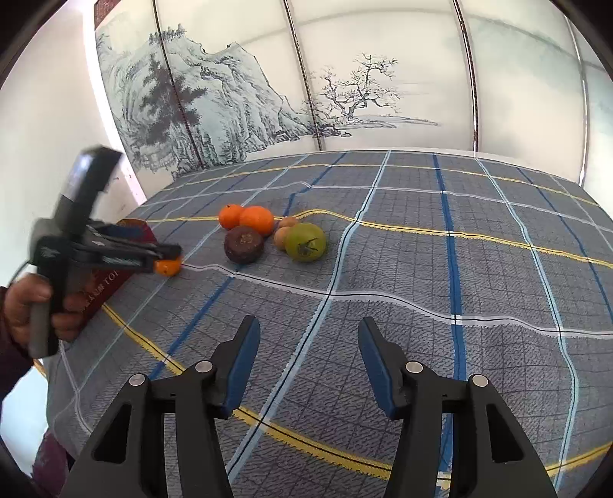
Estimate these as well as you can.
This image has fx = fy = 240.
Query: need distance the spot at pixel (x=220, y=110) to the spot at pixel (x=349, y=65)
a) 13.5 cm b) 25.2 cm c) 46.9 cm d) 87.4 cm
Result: c
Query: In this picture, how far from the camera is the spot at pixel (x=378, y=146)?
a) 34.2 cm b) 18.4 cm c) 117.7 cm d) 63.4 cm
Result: d
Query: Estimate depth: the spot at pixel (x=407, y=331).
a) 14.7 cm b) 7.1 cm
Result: a
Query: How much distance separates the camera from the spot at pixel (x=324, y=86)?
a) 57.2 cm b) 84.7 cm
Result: a
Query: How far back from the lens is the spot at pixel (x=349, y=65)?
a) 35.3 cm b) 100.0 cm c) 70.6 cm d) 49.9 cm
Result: d
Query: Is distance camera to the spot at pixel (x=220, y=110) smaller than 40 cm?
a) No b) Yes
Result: a
